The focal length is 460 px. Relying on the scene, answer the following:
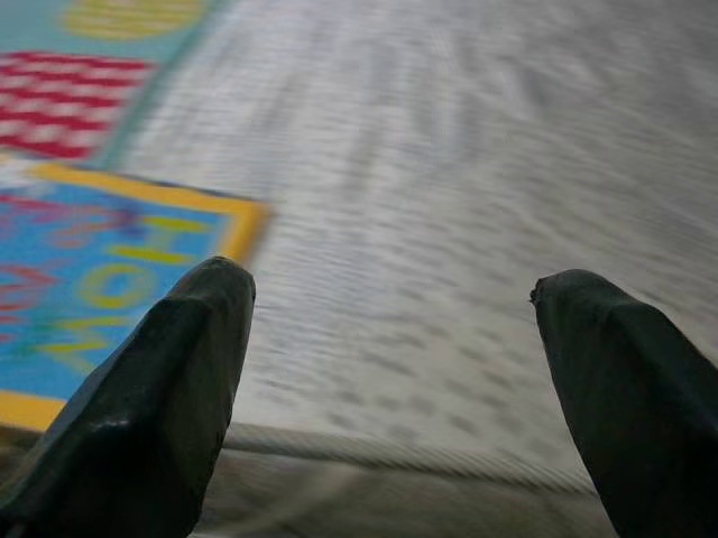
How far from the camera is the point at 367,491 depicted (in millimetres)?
206

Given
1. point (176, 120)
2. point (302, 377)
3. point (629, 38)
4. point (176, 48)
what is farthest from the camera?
point (629, 38)

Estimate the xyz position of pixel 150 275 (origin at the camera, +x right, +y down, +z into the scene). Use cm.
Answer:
(-11.6, 0.5, 24.9)

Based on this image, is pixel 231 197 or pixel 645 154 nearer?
pixel 231 197

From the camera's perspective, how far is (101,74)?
384mm

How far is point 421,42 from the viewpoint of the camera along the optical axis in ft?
1.572

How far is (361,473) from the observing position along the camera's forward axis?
205 millimetres

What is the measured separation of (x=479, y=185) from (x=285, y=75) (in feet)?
0.690

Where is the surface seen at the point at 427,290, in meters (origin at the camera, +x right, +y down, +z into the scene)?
(0.039, 0.014, 0.268)

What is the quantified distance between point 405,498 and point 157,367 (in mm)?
179

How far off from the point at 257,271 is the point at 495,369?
0.473 ft

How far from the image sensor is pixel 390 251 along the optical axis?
285 mm

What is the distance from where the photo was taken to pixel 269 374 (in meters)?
0.226

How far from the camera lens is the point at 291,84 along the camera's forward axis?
1.325 feet

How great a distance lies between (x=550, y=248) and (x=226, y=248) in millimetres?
207

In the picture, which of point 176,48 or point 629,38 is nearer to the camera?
point 176,48

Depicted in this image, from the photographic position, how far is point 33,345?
0.212m

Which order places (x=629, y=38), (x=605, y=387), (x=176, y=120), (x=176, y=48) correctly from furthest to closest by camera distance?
(x=629, y=38) → (x=176, y=48) → (x=176, y=120) → (x=605, y=387)

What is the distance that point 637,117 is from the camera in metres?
0.419

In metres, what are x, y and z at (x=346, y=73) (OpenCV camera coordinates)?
(-0.015, -0.182, 0.423)

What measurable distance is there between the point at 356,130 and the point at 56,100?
0.237 m

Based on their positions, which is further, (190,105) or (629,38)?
(629,38)

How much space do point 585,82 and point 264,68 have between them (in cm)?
31.7
